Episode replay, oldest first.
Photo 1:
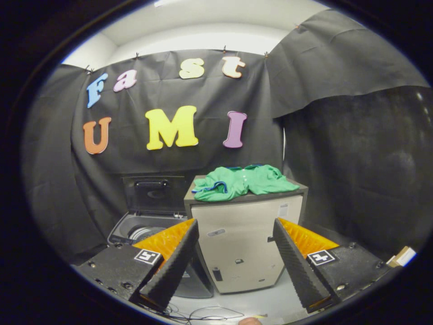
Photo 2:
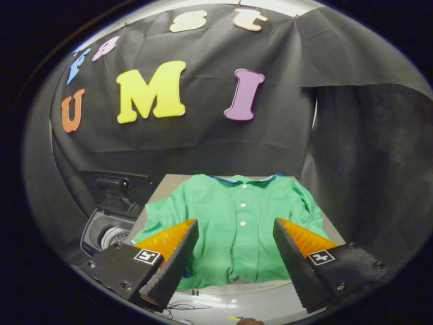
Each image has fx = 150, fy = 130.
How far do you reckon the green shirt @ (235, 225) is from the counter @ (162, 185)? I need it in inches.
About 9.4 in.
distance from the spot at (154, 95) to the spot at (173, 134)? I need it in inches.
About 9.4 in.
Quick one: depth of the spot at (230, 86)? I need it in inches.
About 22.0 in.
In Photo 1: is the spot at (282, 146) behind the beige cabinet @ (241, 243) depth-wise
Yep.
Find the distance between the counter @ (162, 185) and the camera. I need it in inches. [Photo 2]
About 14.1 in.
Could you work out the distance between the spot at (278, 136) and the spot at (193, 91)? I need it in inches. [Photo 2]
About 18.4 in.
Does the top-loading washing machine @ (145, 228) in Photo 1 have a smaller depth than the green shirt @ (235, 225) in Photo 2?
Nope.
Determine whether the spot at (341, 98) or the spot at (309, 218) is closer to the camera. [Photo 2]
The spot at (309, 218).
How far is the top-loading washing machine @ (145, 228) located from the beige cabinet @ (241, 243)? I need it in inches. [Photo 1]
About 20.9 in.
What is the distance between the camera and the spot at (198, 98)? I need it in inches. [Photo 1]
About 36.6 in.
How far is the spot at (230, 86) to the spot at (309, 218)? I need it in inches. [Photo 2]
About 24.7 in.
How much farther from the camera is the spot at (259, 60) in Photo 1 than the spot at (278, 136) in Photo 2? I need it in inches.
10.5 in.
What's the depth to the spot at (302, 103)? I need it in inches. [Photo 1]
About 24.6 in.
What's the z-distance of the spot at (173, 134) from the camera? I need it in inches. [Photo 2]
About 26.0 in.
